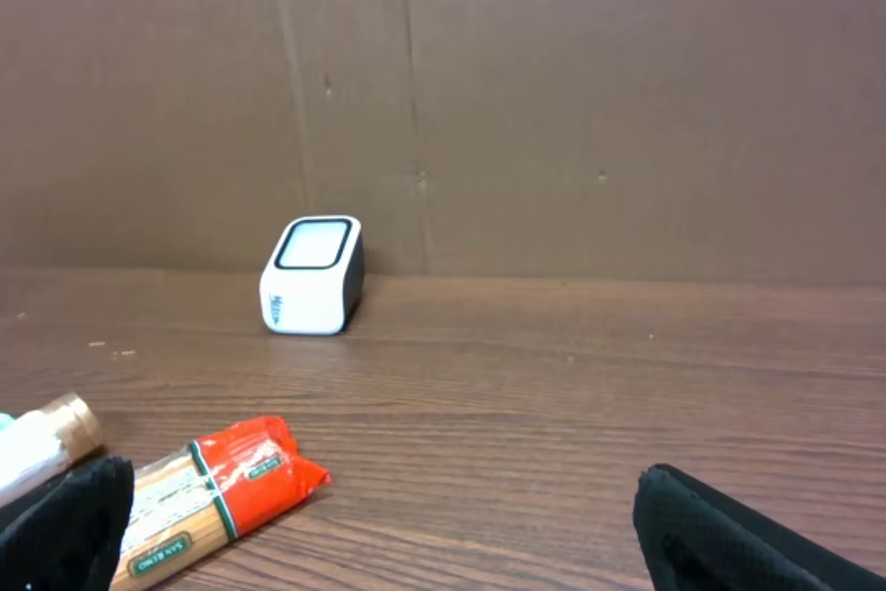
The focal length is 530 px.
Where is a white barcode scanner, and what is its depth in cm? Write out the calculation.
Pixel: (314, 270)
Opposite edges: (263, 274), (363, 274)
Size in pixels = 363 - 263 = 100 px
True size ~ 10.6 cm
Depth = focal length * true size / size in pixels = 530 * 10.6 / 100 = 56.2 cm
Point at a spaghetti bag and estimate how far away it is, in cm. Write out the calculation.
Pixel: (222, 485)
Opposite edges: (177, 454), (226, 542)
Size in pixels = sqrt((226 - 177)**2 + (542 - 454)**2) = 101 px
True size ~ 6.3 cm
Depth = focal length * true size / size in pixels = 530 * 6.3 / 101 = 33.1 cm
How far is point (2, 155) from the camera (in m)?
0.823
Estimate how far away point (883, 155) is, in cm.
46.7
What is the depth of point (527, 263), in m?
0.617
